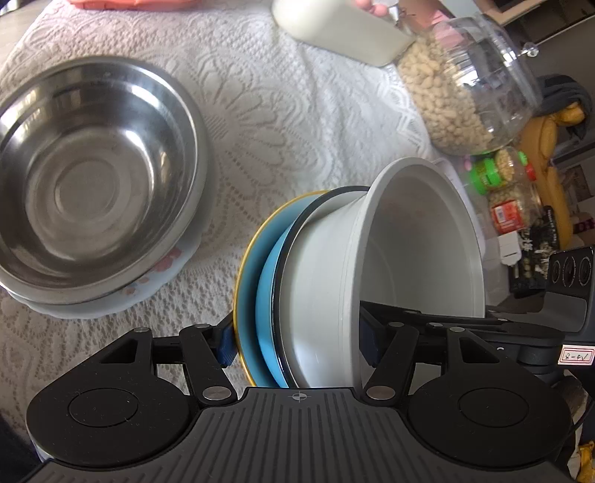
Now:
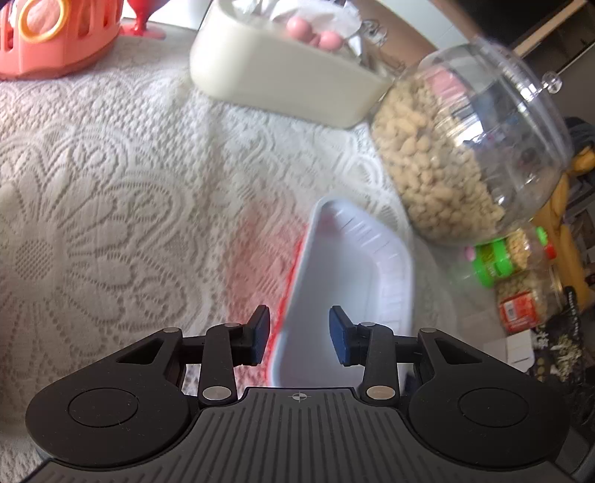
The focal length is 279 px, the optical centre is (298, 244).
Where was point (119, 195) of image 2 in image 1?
[262, 93]
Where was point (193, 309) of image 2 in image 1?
[322, 161]
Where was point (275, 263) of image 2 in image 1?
[357, 143]
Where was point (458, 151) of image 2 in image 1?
[458, 89]
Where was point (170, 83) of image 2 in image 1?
[265, 25]
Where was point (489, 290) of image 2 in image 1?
[483, 197]
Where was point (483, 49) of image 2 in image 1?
[480, 23]
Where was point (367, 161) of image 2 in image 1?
[397, 90]
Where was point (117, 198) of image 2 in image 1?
[261, 95]
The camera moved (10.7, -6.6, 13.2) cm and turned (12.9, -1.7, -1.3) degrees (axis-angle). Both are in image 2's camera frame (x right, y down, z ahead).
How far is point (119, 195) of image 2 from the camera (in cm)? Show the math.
Same point in image 1: (262, 93)
Lens distortion: too large to triangulate
Depth by eye ≈ 17.8 cm
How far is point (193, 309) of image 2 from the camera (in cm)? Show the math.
Same point in image 1: (322, 161)
Lens distortion: too large to triangulate
Depth by eye ≈ 17.7 cm
